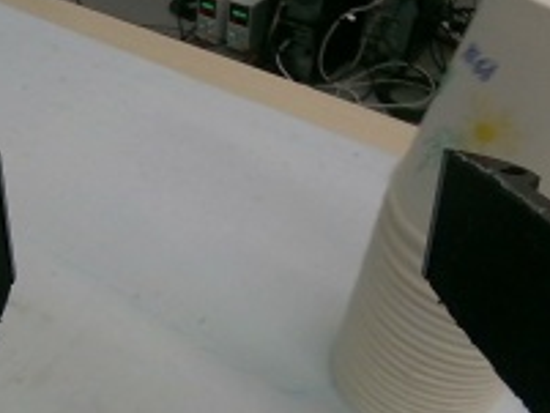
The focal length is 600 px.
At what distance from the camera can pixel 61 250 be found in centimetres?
32.7

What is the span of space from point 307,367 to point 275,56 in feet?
4.90

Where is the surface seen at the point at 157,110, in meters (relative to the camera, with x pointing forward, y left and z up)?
(0.440, 0.089, 0.072)

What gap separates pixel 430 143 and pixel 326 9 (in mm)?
1495

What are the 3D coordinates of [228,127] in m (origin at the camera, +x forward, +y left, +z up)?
(0.433, 0.035, 0.057)

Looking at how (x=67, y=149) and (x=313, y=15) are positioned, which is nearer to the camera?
(x=67, y=149)

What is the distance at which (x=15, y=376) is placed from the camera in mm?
265

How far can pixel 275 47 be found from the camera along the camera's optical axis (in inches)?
66.72

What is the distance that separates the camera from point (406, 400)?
0.25 metres

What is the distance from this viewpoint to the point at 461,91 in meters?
0.18

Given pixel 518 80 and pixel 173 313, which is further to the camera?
pixel 173 313

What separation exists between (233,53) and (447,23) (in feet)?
2.33

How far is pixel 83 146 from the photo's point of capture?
399 millimetres

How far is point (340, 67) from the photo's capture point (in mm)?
1764

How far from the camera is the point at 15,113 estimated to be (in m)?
0.42

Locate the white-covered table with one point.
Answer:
(15, 168)

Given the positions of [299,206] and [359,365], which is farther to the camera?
[299,206]

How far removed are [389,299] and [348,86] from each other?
156.0cm
